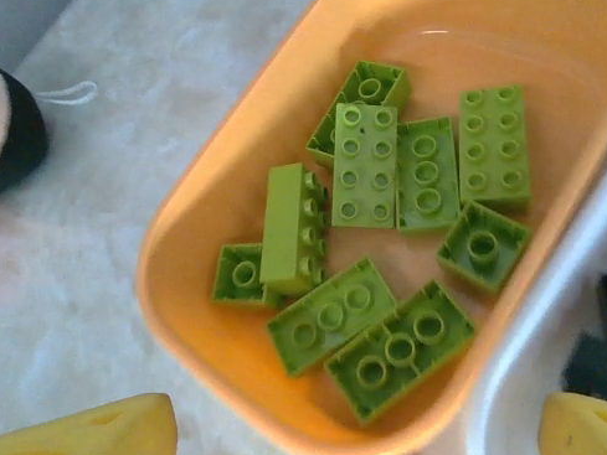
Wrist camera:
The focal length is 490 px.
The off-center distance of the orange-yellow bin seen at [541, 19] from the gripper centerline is 9.6 centimeters to the right.
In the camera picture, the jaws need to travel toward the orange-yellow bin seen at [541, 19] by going up.
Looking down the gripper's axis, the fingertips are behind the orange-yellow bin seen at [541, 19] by 20.4 centimeters.
